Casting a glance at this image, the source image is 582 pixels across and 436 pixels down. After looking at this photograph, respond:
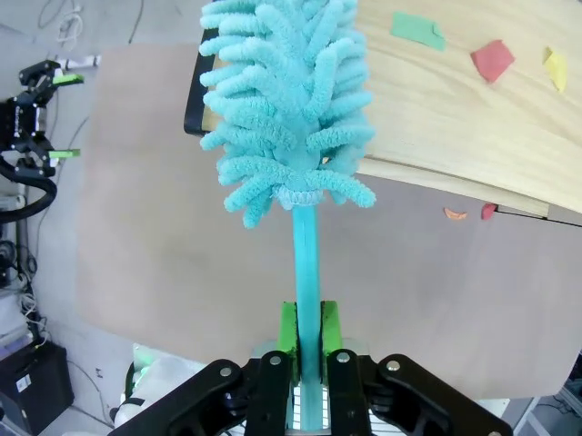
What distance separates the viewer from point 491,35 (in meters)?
0.171

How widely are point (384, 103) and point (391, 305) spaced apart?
443 mm

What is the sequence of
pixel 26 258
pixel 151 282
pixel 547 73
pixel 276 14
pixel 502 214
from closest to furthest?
pixel 276 14 → pixel 547 73 → pixel 502 214 → pixel 151 282 → pixel 26 258

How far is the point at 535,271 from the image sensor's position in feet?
1.696

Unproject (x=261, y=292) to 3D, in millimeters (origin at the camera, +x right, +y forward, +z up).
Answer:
(-49, 568, -116)

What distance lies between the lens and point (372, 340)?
562 mm

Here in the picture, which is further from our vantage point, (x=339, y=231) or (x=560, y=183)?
(x=339, y=231)

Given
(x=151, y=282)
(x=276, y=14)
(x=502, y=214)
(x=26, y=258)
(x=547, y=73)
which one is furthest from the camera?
(x=26, y=258)

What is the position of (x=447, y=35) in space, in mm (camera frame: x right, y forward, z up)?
(105, 174, 126)

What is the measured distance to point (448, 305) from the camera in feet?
1.777

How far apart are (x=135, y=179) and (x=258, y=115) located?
1.746 ft

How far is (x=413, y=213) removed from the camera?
20.70 inches

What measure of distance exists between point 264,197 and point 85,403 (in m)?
2.436

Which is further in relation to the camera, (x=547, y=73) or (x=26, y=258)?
(x=26, y=258)

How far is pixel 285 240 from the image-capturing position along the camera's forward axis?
0.551 meters

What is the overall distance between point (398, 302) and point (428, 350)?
0.124m

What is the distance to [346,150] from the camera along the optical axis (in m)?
0.117

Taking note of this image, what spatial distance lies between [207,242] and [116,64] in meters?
0.406

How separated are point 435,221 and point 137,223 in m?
0.536

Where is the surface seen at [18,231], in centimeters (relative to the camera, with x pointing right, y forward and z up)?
(-165.7, 152.1, -3.2)

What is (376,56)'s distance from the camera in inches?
7.14

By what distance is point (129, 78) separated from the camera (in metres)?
0.535

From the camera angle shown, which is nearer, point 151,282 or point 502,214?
point 502,214
